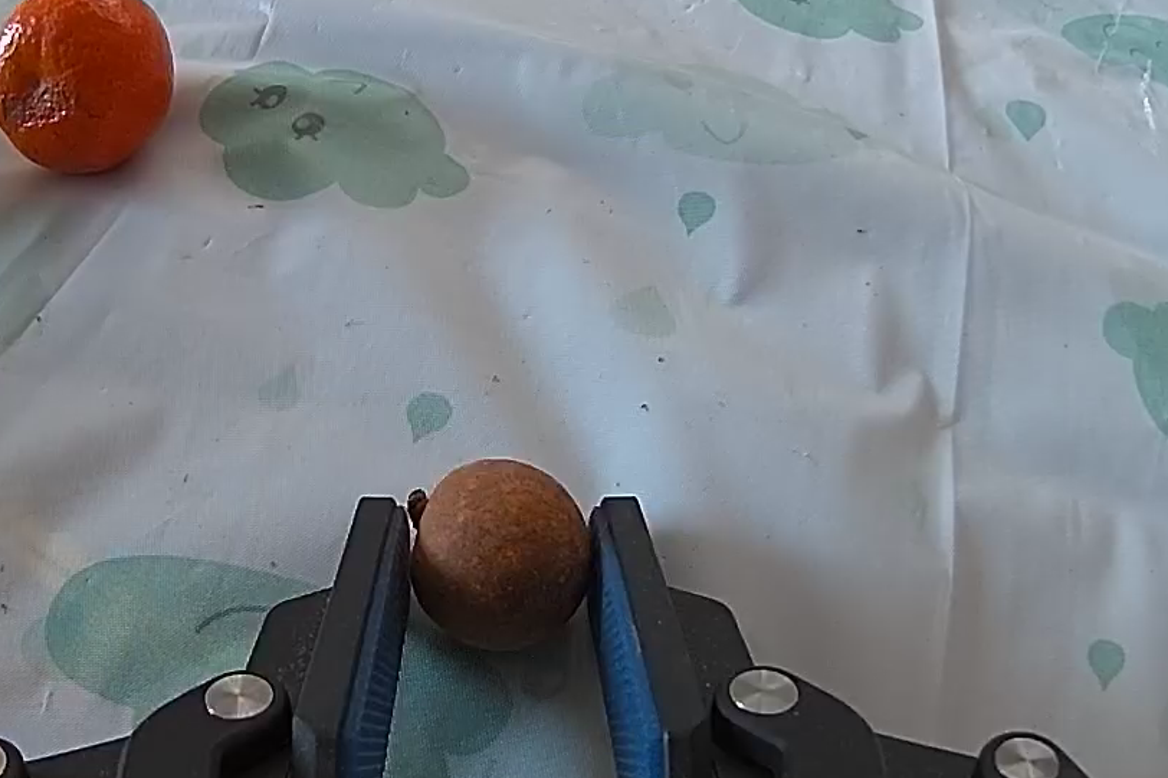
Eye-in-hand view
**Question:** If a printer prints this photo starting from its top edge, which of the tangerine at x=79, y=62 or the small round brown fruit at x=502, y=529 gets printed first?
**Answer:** the tangerine

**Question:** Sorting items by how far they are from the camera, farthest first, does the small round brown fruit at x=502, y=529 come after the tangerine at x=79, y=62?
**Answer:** yes

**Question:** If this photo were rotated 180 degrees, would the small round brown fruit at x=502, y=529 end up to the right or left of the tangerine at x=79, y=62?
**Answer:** left

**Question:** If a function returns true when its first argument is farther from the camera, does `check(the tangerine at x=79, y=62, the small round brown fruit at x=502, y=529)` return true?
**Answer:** yes

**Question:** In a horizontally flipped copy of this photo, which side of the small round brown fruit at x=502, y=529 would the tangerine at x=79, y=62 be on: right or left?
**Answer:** right

